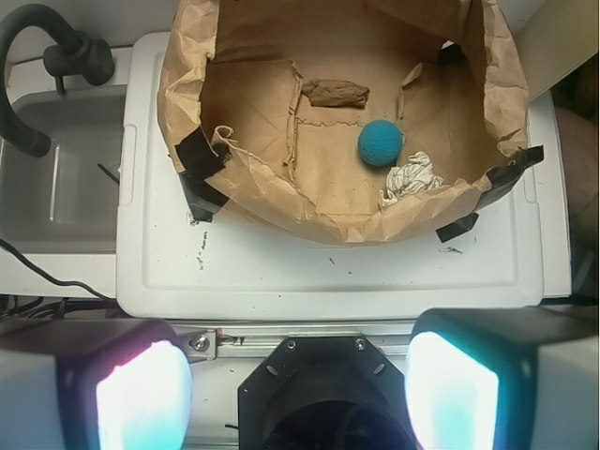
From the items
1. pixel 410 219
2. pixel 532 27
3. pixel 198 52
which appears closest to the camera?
pixel 410 219

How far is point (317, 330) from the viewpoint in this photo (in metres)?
0.274

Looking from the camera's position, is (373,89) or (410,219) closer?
(410,219)

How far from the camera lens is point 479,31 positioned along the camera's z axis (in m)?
0.197

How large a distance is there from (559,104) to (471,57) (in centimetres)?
16.0

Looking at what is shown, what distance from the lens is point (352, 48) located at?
29.4cm

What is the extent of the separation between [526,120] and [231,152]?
18.9cm

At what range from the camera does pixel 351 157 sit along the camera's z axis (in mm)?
290

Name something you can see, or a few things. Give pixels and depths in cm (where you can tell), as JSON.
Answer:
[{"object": "white plastic lid", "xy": [328, 272], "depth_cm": 28.0}, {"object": "crumpled white paper wad", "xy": [412, 179], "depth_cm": 25.5}, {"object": "brown wood chunk", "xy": [337, 92], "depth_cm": 28.3}, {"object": "rolled-down brown paper bag", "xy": [188, 84], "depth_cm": 18.8}, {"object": "black hose", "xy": [11, 122]}, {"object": "grey sink", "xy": [56, 179], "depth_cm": 37.2}]

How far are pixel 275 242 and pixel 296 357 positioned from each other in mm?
101

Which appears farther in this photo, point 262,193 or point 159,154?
point 159,154

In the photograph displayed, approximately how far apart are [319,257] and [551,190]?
0.240 metres

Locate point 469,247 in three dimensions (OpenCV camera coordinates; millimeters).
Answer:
(170, 16, 279)

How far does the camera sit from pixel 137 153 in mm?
297

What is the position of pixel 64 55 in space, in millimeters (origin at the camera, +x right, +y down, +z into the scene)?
(-221, -174, 285)

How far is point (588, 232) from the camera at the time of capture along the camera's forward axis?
28.0cm

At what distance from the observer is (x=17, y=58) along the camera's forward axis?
0.340 metres

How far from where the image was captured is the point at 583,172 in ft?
0.939
